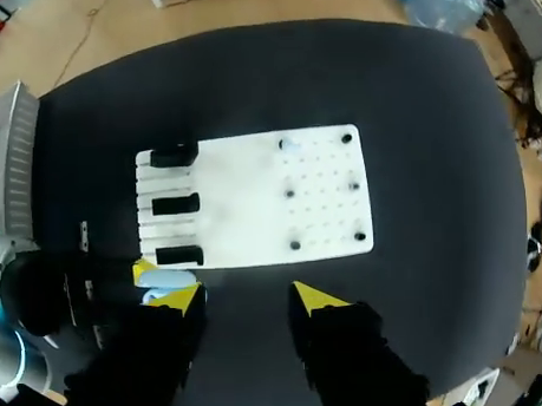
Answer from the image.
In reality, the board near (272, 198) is 6 in wide.
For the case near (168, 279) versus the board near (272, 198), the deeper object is the board.
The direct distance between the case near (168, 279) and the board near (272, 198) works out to 6 in.
